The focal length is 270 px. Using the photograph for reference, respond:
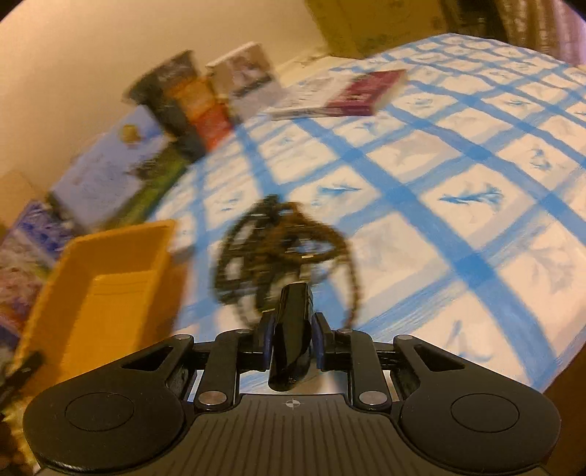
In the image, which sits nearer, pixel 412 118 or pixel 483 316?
pixel 483 316

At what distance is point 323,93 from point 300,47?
0.822m

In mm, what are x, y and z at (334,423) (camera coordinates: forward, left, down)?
(49, -9, 36)

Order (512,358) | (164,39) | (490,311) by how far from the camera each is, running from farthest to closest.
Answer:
(164,39) → (490,311) → (512,358)

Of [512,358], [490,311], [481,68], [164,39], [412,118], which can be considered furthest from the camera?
[164,39]

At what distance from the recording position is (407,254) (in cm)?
21.2

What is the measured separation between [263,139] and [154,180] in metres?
0.251

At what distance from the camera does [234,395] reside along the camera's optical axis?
0.059 meters

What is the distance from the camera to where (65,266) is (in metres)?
0.322

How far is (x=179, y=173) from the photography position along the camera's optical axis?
0.577 meters

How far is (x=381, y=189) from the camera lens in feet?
0.898

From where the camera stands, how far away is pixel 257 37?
94.2 centimetres

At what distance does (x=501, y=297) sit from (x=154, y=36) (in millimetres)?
1391

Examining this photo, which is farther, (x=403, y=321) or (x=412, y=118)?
(x=412, y=118)

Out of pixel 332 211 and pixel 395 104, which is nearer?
pixel 332 211

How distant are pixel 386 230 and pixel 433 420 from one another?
0.685 feet

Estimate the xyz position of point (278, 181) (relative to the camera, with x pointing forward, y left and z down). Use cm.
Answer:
(37.4, 2.0, -10.0)

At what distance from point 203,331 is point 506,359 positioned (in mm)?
261

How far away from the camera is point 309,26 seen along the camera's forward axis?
94.9cm

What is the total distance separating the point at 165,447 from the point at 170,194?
0.579 m

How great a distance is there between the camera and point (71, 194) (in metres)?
0.371

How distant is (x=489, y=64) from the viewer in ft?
1.245

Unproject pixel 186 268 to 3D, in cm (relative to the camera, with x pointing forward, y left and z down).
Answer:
(33.6, 13.6, 2.1)
